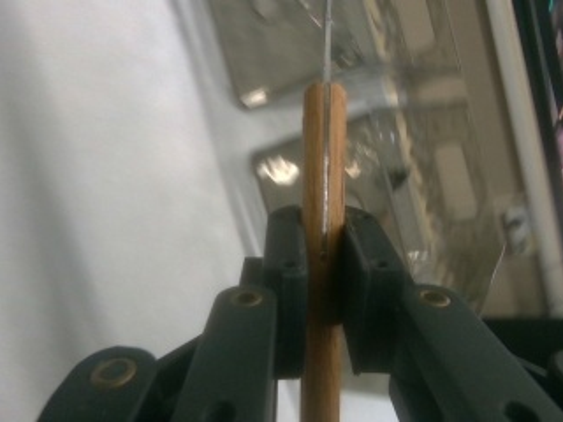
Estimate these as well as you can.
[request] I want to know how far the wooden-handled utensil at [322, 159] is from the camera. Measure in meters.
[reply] 0.092 m
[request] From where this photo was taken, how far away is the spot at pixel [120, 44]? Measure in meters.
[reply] 0.165 m
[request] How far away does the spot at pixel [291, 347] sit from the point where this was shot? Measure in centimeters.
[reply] 7.4 cm
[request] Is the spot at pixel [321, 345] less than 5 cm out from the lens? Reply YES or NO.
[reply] NO
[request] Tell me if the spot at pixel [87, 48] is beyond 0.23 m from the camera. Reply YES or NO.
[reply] NO
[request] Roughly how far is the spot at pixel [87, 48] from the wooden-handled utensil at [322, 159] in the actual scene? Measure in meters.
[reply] 0.119 m
